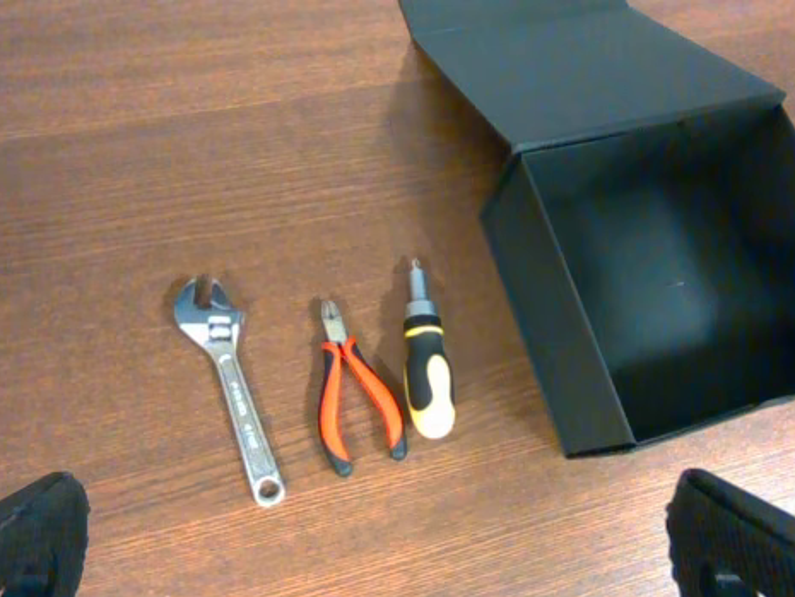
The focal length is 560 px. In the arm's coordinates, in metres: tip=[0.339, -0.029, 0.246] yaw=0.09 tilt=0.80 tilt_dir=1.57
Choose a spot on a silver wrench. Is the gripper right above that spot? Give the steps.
Silver wrench: pixel (209, 324)
Spot straight below the gripper: (349, 502)
Gap right in the picture ≈ -0.092 m
Gap up in the picture ≈ 0.106 m
Picture right, in the arm's axes = (cos(yaw), sin(yaw)) = (cos(0.09), sin(0.09)) = (0.996, 0.090)
Picture up, in the arm's axes = (-sin(yaw), cos(yaw)) = (-0.090, 0.996)
Move = gap right · picture right + gap up · picture up = -0.092 · (0.996, 0.090) + 0.106 · (-0.090, 0.996) = (-0.101, 0.097) m
Target = tip + move = (0.339, -0.029) + (-0.101, 0.097) = (0.238, 0.068) m
Distance to move = √((-0.101)² + 0.097²) = 0.140 m
Lined up (within 0.02 m)? 0.140 ≥ 0.02, so no
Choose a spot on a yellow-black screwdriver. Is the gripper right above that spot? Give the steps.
Yellow-black screwdriver: pixel (429, 384)
Spot straight below the gripper: (349, 502)
Gap right in the picture ≈ 0.045 m
Gap up in the picture ≈ 0.069 m
Picture right, in the arm's axes = (cos(yaw), sin(yaw)) = (cos(0.09), sin(0.09)) = (0.996, 0.090)
Picture up, in the arm's axes = (-sin(yaw), cos(yaw)) = (-0.090, 0.996)
Move = gap right · picture right + gap up · picture up = 0.045 · (0.996, 0.090) + 0.069 · (-0.090, 0.996) = (0.039, 0.073) m
Target = tip + move = (0.339, -0.029) + (0.039, 0.073) = (0.378, 0.044) m
Distance to move = √(0.039² + 0.073²) = 0.083 m
Lined up (within 0.02 m)? 0.083 ≥ 0.02, so no
